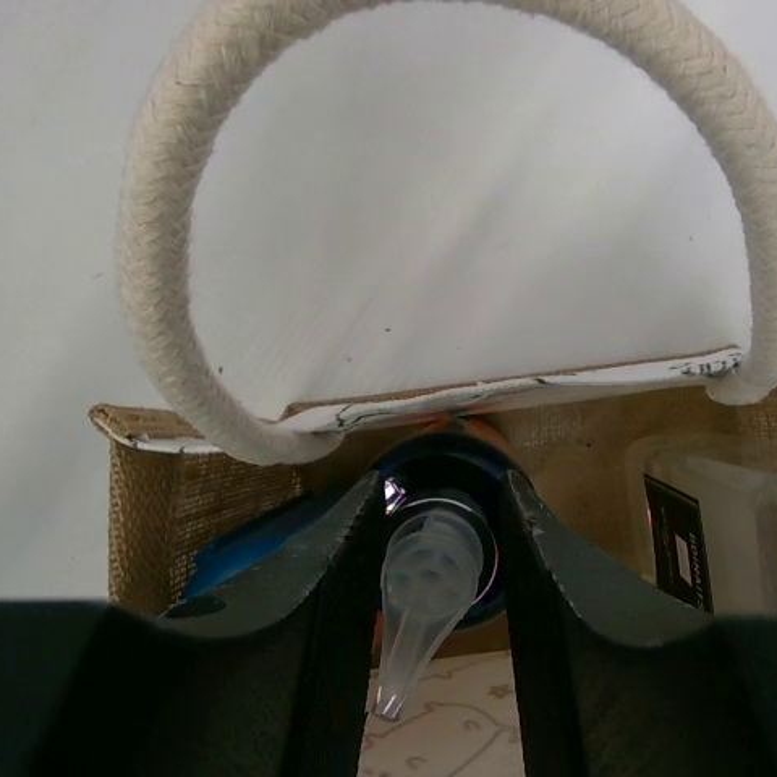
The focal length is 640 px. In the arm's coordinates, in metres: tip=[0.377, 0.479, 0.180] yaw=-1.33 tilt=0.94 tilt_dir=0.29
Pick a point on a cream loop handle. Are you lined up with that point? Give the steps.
Cream loop handle: at (238, 36)
Going straight down, the gripper lands at: (443, 477)
Error right in the image: about -0.019 m
Error up in the image: about 0.056 m
Image right, in the arm's axes = (cos(yaw), sin(yaw)) = (cos(-1.33), sin(-1.33)) = (0.238, -0.971)
Image up, in the arm's axes = (-sin(yaw), cos(yaw)) = (0.971, 0.238)
Move = error right * image right + error up * image up = -0.019 * (0.238, -0.971) + 0.056 * (0.971, 0.238) = (0.050, 0.032) m
Goal = tip + move = (0.377, 0.479) + (0.050, 0.032) = (0.427, 0.511) m
Distance to move = sqrt(0.050^2 + 0.032^2) = 0.059 m
Lined up (within 0.02 m)? 0.059 >= 0.02, so no
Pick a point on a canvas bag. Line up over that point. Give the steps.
Canvas bag: at (182, 492)
Going straight down, the gripper lands at: (443, 477)
Error right in the image: about -0.077 m
Error up in the image: about -0.007 m
Image right, in the arm's axes = (cos(yaw), sin(yaw)) = (cos(-1.33), sin(-1.33)) = (0.238, -0.971)
Image up, in the arm's axes = (-sin(yaw), cos(yaw)) = (0.971, 0.238)
Move = error right * image right + error up * image up = -0.077 * (0.238, -0.971) + (-0.007) * (0.971, 0.238) = (-0.025, 0.073) m
Goal = tip + move = (0.377, 0.479) + (-0.025, 0.073) = (0.352, 0.552) m
Distance to move = sqrt((-0.025)^2 + 0.073^2) = 0.077 m
Lined up already (within 0.02 m)? 0.077 >= 0.02, so no
